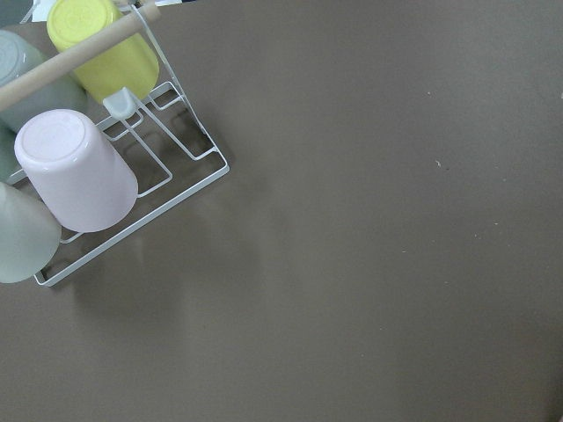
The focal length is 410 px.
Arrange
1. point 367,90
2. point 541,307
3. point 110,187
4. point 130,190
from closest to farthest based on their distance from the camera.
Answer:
point 110,187 < point 130,190 < point 541,307 < point 367,90

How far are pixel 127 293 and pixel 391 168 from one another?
1.001 feet

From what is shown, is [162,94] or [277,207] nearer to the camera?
[277,207]

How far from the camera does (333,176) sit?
44.1 cm

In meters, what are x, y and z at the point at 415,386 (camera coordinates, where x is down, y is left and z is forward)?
(0.161, -0.124, 0.379)

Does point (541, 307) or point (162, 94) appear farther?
point (162, 94)

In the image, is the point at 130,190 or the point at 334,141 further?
the point at 334,141

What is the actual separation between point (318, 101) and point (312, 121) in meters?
0.027

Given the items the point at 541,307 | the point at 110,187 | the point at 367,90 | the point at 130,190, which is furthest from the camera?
the point at 367,90

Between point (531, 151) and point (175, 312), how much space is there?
0.410 m

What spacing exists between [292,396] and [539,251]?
0.282 metres

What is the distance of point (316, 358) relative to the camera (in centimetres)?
39.0

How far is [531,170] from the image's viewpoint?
43.2 cm

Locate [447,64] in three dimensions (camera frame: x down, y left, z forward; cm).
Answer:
(-17.2, -19.1, 47.2)

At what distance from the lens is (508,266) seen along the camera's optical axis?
405 mm

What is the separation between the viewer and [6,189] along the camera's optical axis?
30.9cm

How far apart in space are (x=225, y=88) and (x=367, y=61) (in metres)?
0.169

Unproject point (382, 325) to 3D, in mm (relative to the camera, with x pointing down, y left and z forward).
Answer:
(109, -97, 396)

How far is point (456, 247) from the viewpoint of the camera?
0.413m

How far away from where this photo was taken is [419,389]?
1.240 ft

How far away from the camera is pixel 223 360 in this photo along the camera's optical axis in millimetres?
394

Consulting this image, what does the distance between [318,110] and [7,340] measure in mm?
406

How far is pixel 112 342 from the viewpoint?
404mm
